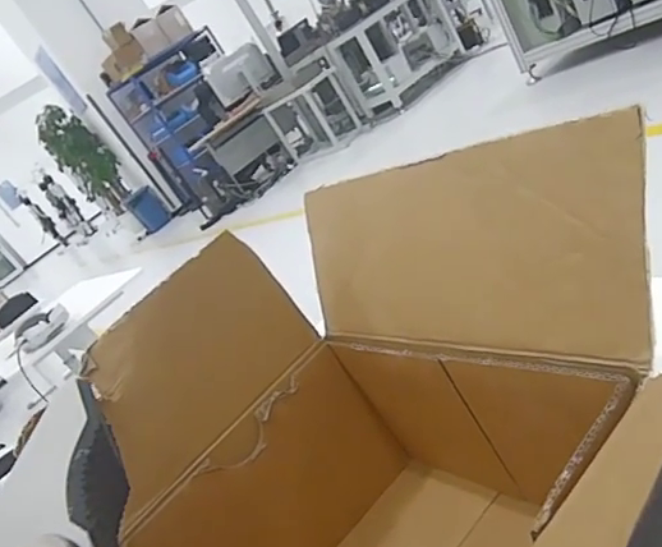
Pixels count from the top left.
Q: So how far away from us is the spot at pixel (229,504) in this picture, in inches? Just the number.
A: 18.7
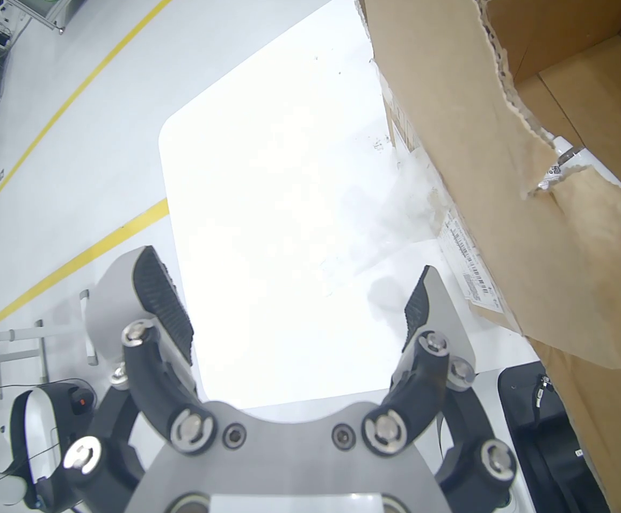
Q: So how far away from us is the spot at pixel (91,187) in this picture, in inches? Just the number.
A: 61.2
